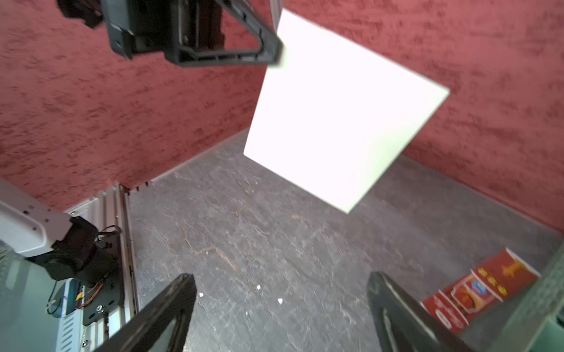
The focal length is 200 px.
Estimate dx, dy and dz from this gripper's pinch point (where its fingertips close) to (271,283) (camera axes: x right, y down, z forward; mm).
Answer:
(-15, 150, 290)

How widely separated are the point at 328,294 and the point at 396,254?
15.1 centimetres

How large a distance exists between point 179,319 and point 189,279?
15mm

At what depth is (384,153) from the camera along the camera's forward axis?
0.154 metres

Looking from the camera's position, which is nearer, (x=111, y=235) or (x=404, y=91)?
(x=404, y=91)

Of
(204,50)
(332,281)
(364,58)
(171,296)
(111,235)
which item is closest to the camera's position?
(171,296)

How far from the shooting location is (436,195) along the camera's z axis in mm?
453

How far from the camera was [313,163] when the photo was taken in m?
0.178

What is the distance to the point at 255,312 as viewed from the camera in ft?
1.167

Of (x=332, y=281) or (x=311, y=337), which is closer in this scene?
(x=311, y=337)

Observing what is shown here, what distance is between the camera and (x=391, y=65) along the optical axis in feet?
0.417

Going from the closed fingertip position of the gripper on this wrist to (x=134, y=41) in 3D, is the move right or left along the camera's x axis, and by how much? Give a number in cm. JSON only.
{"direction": "left", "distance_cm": 10.0}

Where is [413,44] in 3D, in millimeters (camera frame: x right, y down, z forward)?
(296, -262, 432)

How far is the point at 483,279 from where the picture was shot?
1.058 ft

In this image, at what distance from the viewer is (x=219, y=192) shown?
0.566m

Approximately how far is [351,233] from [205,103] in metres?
0.620

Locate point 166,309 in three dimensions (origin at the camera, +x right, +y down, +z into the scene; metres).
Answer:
(-0.041, 0.047, 0.073)

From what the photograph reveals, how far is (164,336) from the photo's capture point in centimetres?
8.0

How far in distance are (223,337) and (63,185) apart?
649 millimetres

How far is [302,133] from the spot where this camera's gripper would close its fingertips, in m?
0.112

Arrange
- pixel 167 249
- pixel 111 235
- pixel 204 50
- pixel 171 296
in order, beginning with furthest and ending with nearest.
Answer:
pixel 111 235 > pixel 167 249 > pixel 204 50 > pixel 171 296

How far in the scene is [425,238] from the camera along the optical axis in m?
0.395

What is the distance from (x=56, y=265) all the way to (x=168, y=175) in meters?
0.341

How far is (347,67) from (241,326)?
397mm

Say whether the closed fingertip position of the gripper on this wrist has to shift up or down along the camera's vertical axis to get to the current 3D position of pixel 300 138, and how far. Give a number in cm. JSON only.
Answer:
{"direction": "up", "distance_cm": 7.8}

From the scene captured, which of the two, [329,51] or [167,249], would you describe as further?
[167,249]

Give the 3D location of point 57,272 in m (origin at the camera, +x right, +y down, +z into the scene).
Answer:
(-0.401, 0.169, 0.356)
